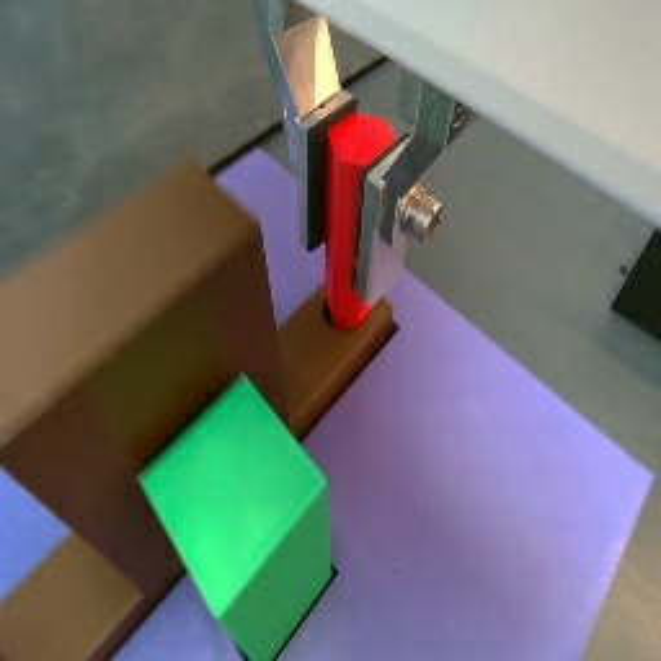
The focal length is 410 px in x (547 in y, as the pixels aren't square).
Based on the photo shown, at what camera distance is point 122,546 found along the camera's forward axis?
10.2 cm

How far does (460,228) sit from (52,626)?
0.905 ft

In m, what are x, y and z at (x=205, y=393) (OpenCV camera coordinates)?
(-0.029, 0.011, 0.101)

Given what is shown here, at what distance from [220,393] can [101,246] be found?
3.8cm

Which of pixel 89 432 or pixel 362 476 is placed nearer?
pixel 89 432

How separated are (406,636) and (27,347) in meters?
0.114

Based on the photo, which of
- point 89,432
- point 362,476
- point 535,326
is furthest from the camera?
point 535,326

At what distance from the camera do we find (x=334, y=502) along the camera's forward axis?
5.55 inches

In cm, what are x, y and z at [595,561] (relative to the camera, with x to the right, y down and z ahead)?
(8.7, 5.5, 12.8)

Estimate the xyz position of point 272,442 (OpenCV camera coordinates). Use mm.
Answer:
(-12, 19, 94)

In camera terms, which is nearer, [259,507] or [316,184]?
[259,507]

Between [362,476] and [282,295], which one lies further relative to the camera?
[282,295]

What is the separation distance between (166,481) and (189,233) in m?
0.042

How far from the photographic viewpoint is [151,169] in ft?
0.988

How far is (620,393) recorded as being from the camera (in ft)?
0.722

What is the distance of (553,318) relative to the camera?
9.74 inches

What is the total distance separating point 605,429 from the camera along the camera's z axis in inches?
8.25

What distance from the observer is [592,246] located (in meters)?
0.277

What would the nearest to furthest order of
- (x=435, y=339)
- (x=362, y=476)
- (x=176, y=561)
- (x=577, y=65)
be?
(x=577, y=65) → (x=176, y=561) → (x=362, y=476) → (x=435, y=339)

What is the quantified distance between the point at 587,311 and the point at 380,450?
179mm

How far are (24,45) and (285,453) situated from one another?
29.9 centimetres

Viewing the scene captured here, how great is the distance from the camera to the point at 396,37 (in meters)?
0.071

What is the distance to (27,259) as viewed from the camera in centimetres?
26.4
